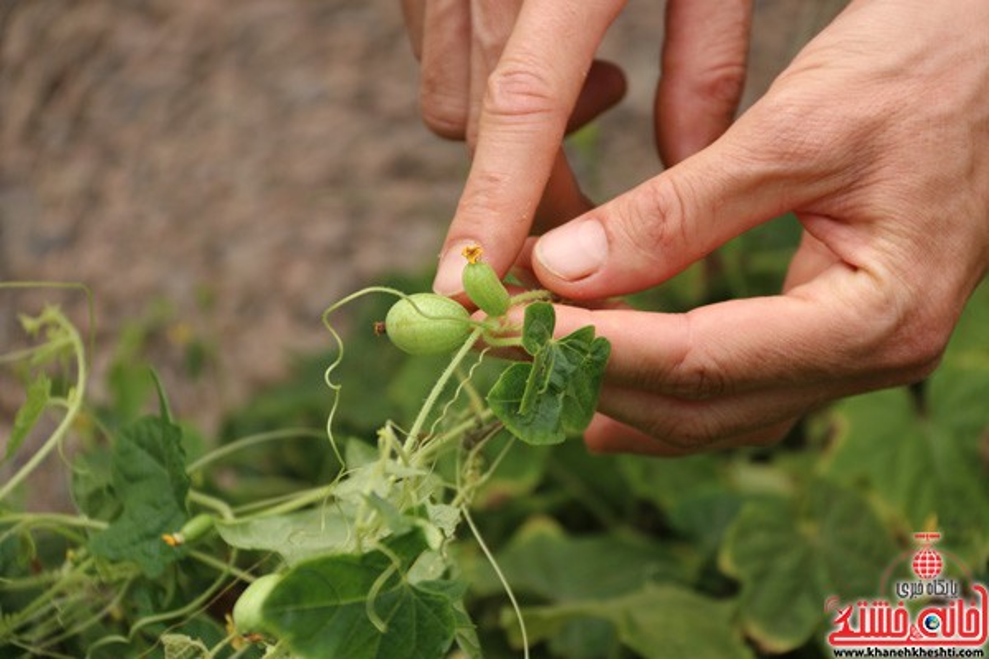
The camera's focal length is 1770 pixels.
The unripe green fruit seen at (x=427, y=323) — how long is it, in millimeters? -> 21 mm
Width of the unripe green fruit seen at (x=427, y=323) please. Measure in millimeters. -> 15 mm
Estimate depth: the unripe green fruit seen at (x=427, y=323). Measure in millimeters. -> 439 mm
